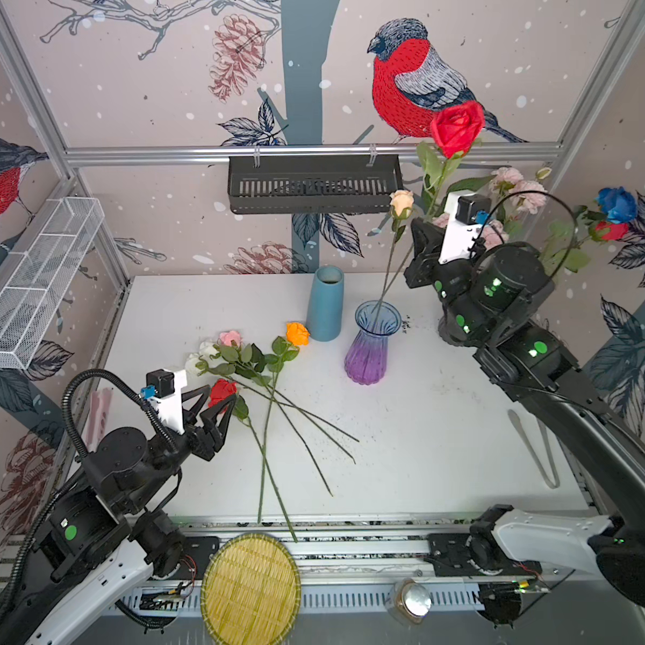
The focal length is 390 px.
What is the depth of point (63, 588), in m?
0.458
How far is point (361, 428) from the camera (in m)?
0.919
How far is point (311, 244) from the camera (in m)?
1.221
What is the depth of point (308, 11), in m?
0.786
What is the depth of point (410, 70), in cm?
86.1
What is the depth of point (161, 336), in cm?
109.5
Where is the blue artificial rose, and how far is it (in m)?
(617, 205), 0.729 m
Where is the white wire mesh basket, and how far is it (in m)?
(6, 342), 0.702 m
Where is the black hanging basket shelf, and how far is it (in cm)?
(297, 182), 110.3 cm
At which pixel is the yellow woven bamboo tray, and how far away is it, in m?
(251, 589), 0.704 m
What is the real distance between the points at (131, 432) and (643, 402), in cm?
90.3
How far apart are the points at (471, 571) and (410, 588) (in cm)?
18.0
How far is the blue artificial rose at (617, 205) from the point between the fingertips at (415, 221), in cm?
43.7
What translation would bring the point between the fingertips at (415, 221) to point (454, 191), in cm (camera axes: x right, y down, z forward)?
1.6, -1.4, -10.8
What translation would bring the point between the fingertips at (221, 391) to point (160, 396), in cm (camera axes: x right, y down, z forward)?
-6.2, -1.7, -11.7
